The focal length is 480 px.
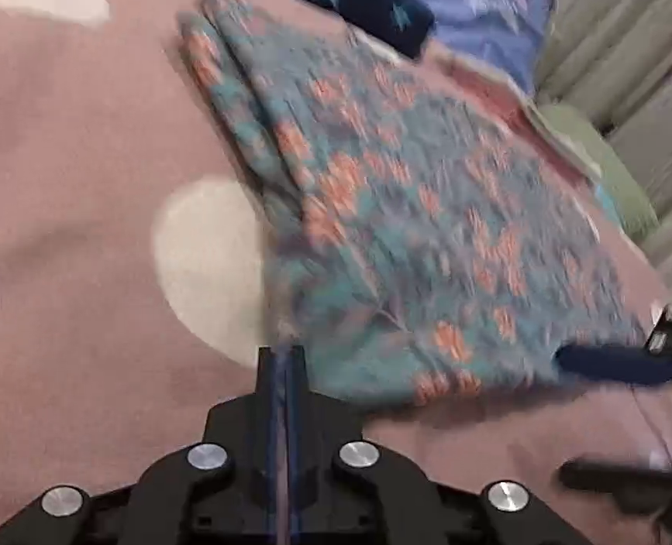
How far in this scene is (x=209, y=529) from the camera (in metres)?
0.065

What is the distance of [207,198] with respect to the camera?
155 mm

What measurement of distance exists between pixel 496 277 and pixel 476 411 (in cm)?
7.8

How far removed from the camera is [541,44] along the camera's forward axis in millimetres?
1327

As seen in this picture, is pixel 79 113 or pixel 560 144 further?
pixel 560 144

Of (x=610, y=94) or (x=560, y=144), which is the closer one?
(x=560, y=144)

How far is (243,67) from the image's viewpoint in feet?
0.667

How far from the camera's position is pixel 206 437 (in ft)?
0.277

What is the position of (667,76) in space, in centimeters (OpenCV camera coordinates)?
(120.4, -65.6, 128.4)

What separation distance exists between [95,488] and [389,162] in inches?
7.41

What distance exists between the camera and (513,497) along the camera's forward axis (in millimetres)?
69

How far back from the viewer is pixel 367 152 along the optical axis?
21.5 cm

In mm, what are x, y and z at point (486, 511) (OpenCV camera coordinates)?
(25, 39, 68)

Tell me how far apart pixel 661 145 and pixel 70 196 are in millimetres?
1668

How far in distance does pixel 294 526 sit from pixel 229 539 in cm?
1.1

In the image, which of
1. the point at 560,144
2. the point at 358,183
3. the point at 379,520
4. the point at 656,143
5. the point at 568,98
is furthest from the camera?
the point at 568,98

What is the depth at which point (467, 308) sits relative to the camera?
19.3 cm

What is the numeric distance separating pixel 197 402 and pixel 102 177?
0.249 ft

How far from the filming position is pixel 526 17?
1.281 metres

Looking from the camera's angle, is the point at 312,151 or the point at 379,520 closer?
the point at 379,520

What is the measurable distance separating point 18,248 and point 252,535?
0.092m

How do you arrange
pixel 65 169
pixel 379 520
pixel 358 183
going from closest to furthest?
pixel 379 520 < pixel 65 169 < pixel 358 183

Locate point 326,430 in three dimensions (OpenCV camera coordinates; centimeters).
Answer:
(-0.1, 3.1, 9.1)
